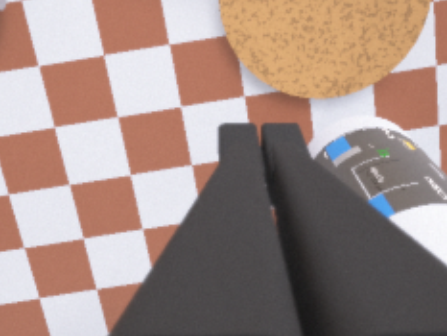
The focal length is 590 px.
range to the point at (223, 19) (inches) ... 9.3
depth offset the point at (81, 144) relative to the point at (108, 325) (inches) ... -1.5
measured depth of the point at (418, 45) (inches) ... 9.8
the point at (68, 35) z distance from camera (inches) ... 9.4
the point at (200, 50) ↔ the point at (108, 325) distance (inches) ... 5.7
